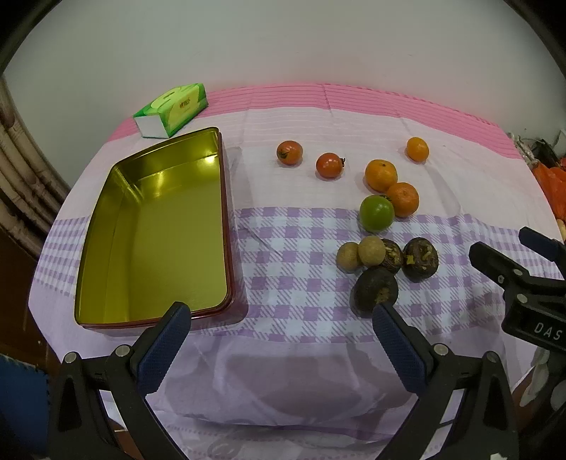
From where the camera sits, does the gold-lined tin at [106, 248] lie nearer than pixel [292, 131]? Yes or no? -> yes
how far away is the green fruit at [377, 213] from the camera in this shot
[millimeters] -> 189
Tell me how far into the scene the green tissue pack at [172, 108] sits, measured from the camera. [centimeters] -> 30.9
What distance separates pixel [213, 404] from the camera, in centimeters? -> 13.8
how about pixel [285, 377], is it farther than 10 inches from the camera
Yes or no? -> no
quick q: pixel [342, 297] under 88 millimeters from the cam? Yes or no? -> no
